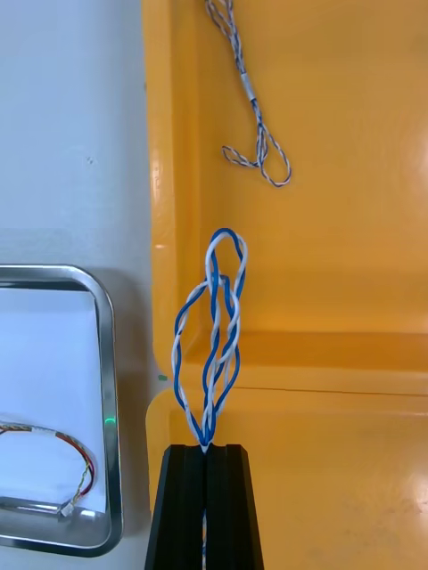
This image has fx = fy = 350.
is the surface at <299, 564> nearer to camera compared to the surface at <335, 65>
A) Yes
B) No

B)

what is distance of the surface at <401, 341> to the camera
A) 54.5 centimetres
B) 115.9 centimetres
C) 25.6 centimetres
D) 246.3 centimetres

C)

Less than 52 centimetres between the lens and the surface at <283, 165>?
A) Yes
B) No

A)

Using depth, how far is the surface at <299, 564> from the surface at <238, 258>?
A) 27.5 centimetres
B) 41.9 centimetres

A)

